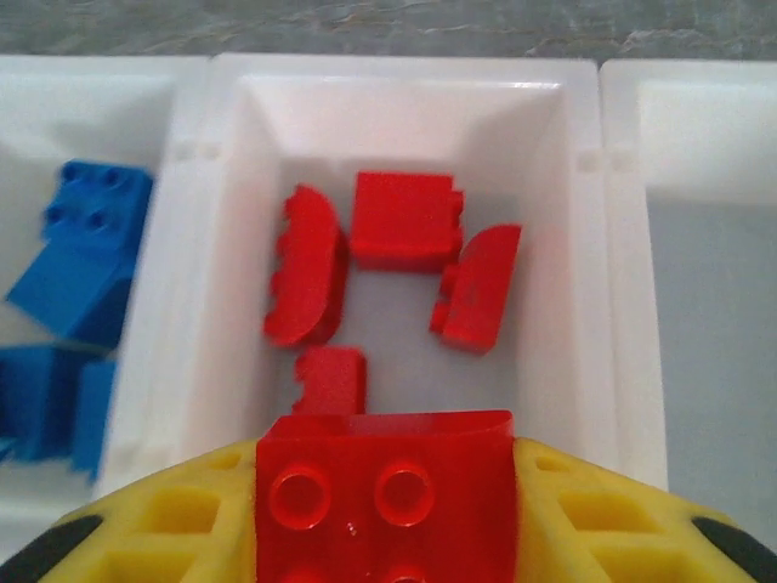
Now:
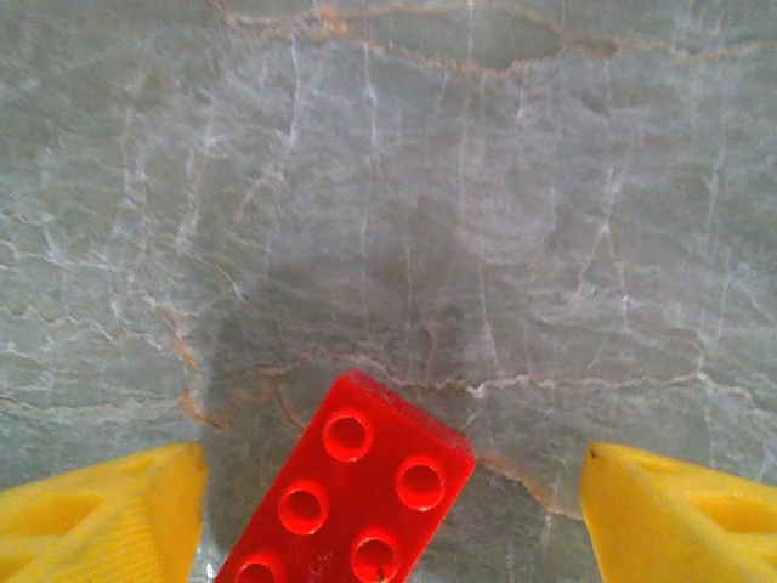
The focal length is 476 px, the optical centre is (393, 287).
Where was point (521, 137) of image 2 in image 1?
out of view
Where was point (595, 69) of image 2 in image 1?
out of view
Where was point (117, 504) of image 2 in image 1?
on the gripper
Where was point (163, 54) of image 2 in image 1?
out of view
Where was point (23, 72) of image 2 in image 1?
out of view
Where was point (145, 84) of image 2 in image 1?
out of view
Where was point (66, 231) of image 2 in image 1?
out of view
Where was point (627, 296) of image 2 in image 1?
out of view
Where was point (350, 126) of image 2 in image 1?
out of view
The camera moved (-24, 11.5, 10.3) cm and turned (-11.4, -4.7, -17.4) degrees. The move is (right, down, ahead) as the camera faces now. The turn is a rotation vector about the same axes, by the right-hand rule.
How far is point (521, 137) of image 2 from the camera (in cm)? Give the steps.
Match in image 1: out of view, so can't triangulate
Depth: about 11.3 cm
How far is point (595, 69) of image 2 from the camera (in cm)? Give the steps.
Match in image 1: out of view, so can't triangulate
Depth: about 11.2 cm
